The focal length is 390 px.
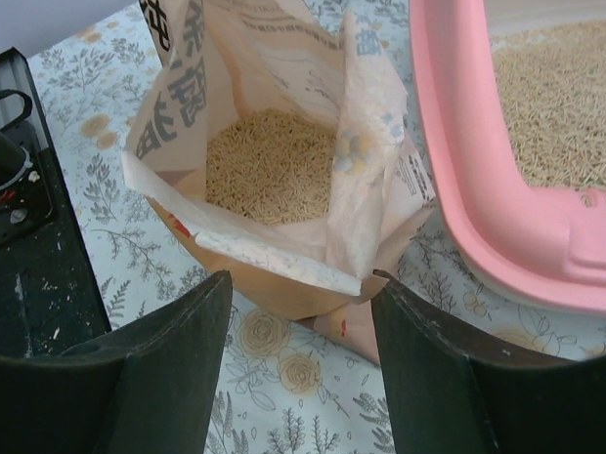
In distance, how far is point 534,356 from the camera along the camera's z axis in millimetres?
70

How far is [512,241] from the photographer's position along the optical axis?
193mm

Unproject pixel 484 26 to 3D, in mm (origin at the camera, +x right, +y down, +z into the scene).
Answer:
(106, -117, 222)

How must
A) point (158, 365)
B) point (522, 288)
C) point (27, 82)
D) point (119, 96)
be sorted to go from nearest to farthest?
point (158, 365) < point (522, 288) < point (119, 96) < point (27, 82)

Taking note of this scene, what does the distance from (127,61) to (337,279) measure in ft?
1.790

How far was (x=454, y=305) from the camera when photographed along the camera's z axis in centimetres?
27.3

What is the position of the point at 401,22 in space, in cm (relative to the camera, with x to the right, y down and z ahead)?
(11.7, -24.3, 45.5)

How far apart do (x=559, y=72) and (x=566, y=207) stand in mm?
223

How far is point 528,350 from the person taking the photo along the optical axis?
0.246 feet

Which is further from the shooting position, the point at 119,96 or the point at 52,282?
the point at 119,96

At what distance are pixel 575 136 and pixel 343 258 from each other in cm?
26.0

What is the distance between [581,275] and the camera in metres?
0.180

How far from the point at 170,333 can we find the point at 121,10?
0.719 meters

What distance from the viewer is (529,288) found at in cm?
18.9

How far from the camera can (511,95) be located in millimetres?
350

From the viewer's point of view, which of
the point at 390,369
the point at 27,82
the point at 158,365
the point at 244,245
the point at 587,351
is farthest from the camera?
the point at 27,82

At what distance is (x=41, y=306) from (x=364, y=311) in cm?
29.9

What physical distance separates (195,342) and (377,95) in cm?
12.2

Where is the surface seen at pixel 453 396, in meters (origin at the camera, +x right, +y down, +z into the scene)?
(0.026, 0.030, 0.067)

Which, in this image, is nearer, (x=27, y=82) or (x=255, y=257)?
(x=255, y=257)

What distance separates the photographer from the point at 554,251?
7.16 inches

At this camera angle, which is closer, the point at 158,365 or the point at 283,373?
the point at 158,365

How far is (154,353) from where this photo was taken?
0.075 meters
